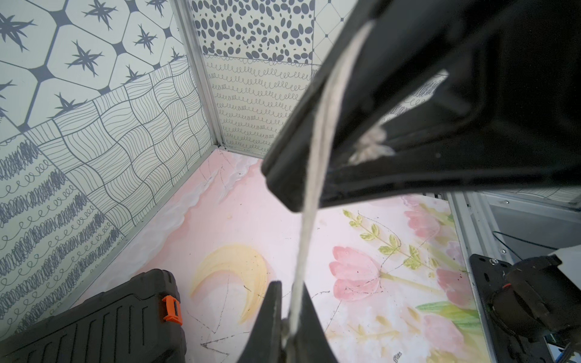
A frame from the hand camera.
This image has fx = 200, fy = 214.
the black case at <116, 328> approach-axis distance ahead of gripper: 10.5 centimeters
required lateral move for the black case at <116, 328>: left
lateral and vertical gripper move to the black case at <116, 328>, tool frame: left: 24.3 centimeters, down: 22.3 centimeters
